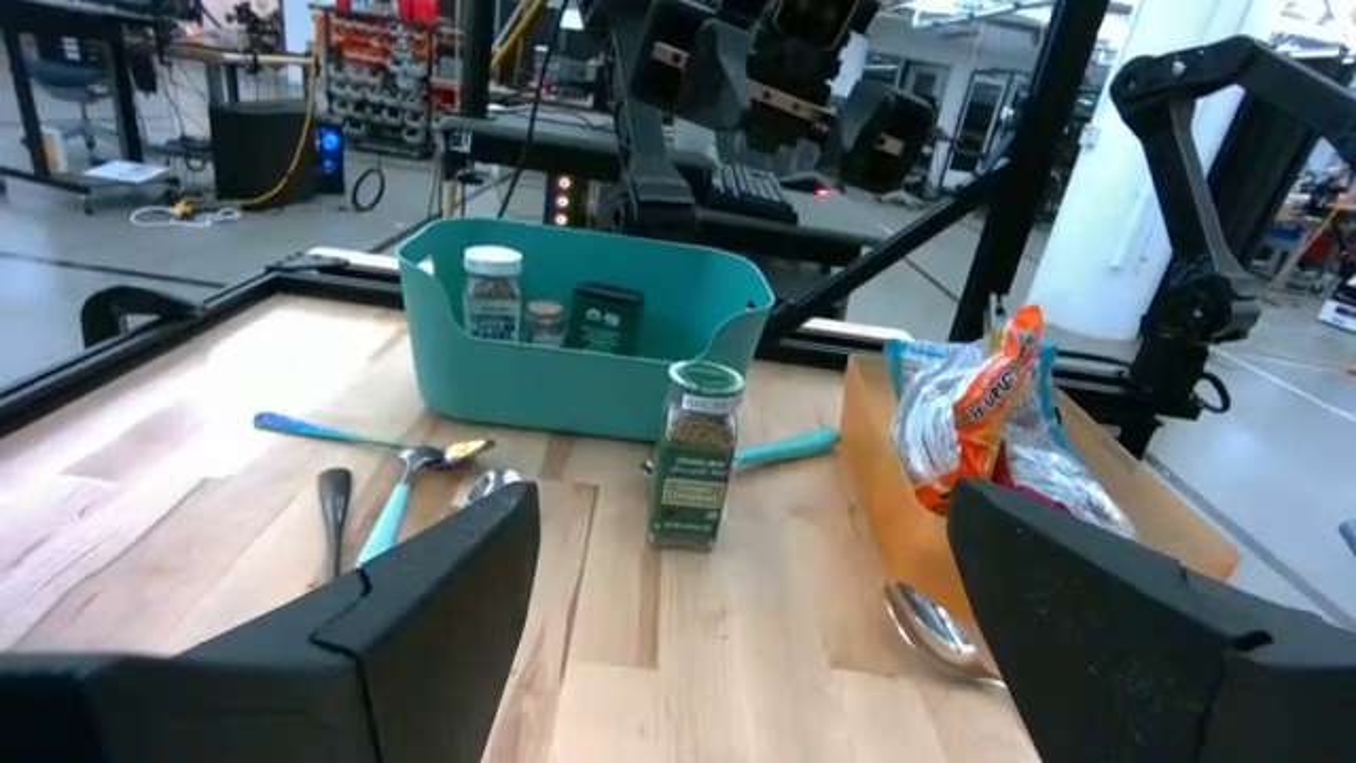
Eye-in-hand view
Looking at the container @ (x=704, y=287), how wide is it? 0.248 m.
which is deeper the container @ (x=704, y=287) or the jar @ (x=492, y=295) The container.
